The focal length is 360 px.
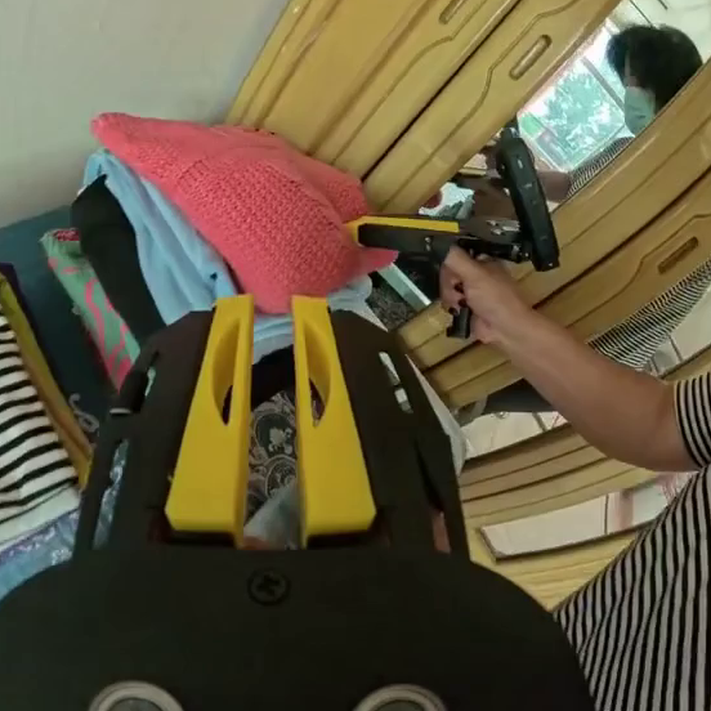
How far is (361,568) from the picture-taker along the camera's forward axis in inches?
2.17

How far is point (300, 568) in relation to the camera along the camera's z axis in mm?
53

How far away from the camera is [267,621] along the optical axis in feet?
0.150

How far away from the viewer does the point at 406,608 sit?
51 mm

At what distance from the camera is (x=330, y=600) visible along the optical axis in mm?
50

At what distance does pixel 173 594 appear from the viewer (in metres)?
0.045

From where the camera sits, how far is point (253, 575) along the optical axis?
5.1 cm

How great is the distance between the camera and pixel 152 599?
4.3cm
